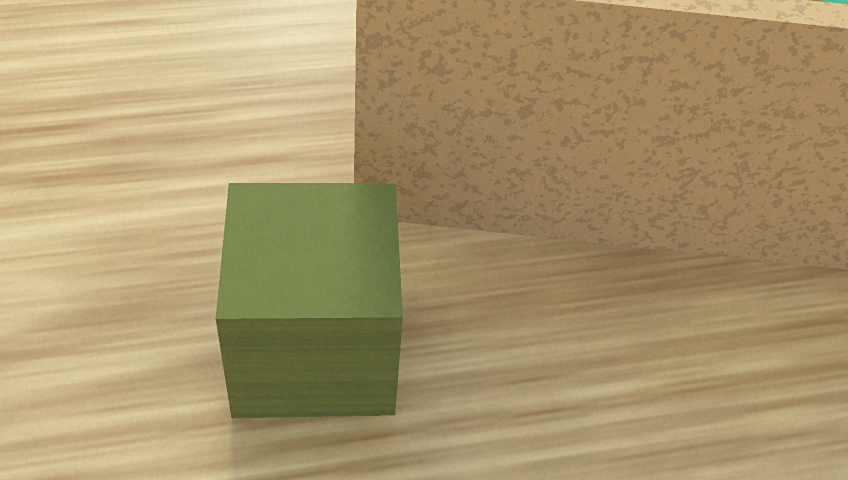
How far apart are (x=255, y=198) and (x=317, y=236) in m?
0.02

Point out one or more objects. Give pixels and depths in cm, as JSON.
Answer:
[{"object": "block", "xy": [310, 300], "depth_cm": 20.0}]

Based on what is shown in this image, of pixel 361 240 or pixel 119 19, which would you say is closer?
pixel 361 240

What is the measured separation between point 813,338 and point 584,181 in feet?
0.23

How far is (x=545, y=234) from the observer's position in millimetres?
265

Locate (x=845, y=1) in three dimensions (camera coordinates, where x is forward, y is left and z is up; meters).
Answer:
(0.242, -0.102, 0.058)

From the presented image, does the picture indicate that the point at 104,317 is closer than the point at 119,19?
Yes

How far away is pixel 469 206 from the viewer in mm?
259

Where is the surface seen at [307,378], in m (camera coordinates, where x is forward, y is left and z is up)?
(0.214, 0.025, -0.030)

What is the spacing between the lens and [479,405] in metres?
0.23

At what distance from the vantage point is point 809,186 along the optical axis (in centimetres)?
24.4

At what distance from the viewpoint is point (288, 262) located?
0.677ft

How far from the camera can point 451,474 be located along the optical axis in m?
0.22

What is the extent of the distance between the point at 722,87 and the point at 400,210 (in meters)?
0.09

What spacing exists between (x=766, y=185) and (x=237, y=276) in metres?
0.13

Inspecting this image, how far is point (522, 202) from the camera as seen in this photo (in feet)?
0.84

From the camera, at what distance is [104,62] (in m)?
0.30

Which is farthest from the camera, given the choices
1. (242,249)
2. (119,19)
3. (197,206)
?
(119,19)
